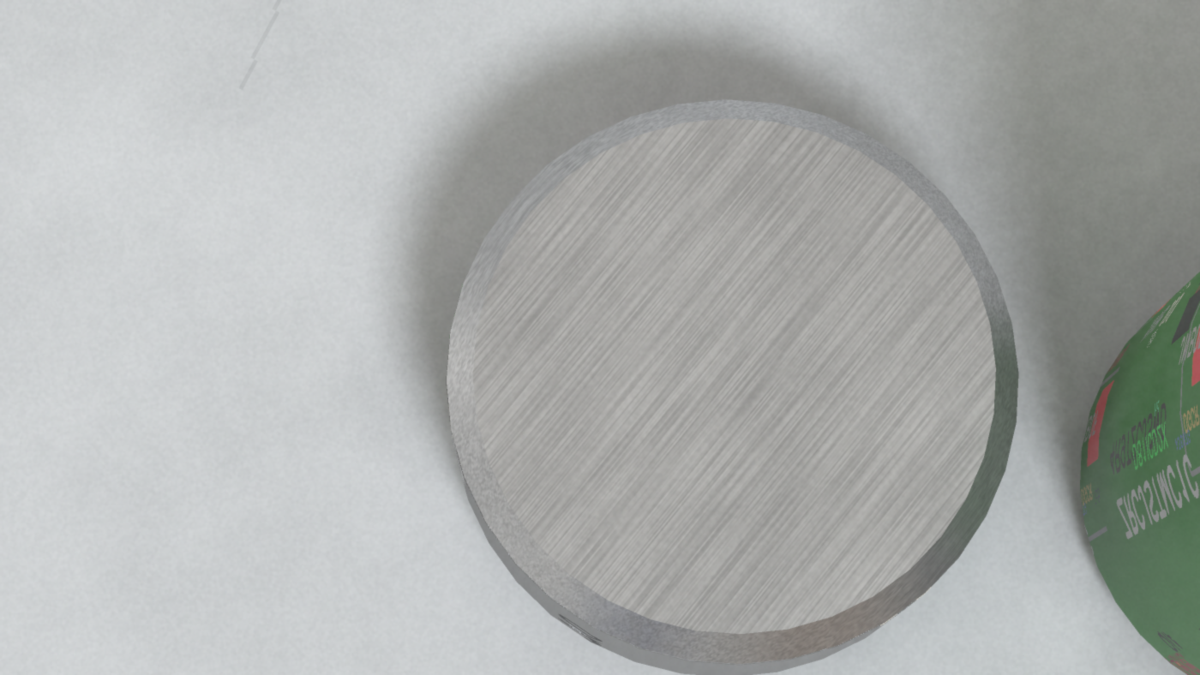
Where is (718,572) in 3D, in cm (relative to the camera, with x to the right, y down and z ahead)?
(1.7, 3.4, 42.3)

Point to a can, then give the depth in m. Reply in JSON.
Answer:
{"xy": [730, 387], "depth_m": 0.428}

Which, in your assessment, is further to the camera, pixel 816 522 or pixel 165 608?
pixel 165 608

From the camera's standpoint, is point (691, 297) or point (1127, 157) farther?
point (1127, 157)

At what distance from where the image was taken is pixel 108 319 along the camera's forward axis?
464mm

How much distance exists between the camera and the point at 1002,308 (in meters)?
0.43

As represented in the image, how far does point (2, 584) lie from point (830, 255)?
13.9 cm

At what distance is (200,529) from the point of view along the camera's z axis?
0.46 meters

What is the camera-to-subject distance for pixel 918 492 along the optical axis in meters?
0.43

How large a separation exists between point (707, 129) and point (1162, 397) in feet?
0.27

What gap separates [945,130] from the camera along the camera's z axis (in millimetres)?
472

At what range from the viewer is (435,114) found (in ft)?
1.54

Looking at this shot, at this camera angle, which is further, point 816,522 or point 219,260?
point 219,260

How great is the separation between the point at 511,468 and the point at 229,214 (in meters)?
0.07

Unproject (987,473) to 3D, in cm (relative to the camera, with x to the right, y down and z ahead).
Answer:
(5.7, 2.0, 42.8)

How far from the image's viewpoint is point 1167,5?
477 mm

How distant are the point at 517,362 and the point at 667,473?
0.03 metres

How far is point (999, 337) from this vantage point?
16.99 inches
